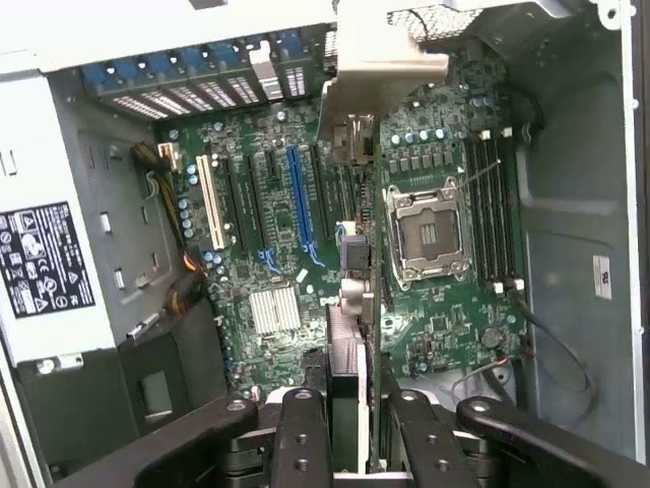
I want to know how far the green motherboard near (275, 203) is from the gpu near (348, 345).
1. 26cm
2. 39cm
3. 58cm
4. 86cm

1

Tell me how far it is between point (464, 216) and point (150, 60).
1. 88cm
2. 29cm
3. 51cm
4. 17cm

2

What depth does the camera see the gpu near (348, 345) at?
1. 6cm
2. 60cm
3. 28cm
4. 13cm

4

